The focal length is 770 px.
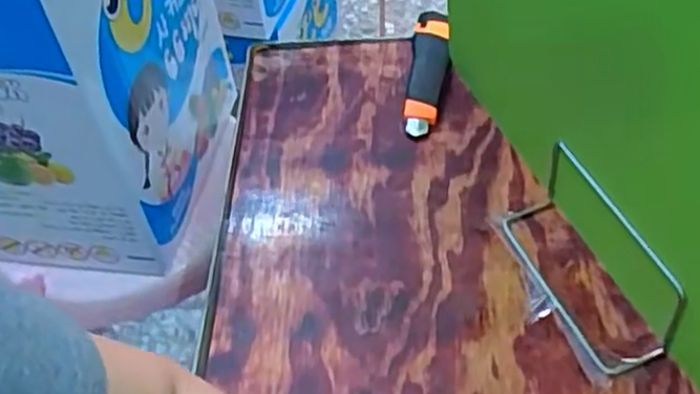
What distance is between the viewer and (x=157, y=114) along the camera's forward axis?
78.6cm

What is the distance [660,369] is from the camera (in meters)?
0.520

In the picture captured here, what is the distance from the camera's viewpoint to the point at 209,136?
0.977m

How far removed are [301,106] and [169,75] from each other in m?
0.175

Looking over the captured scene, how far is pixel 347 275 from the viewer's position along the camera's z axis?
0.594 meters

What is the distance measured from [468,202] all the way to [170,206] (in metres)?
0.370

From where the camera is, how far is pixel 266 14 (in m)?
1.196

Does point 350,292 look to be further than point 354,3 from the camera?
No

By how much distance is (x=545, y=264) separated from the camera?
1.919ft

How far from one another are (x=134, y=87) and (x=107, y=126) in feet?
0.183

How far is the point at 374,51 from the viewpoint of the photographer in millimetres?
771

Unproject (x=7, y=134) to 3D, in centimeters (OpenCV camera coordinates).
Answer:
(-31.1, -5.7, 70.9)

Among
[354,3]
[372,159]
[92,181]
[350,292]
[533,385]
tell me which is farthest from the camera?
[354,3]

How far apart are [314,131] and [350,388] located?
262mm

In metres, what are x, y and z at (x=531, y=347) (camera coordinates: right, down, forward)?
(0.128, 0.106, 0.539)

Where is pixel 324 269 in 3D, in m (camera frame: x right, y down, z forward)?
(-0.019, 0.056, 0.598)

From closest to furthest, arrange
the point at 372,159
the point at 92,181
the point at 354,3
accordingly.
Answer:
1. the point at 372,159
2. the point at 92,181
3. the point at 354,3

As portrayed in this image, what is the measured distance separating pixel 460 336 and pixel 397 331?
4.5 cm

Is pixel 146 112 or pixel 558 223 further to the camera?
pixel 146 112

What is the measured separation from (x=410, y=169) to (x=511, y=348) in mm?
184

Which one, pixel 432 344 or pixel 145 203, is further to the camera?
pixel 145 203

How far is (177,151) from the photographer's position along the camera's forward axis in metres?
0.847

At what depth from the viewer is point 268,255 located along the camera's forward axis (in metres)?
0.614
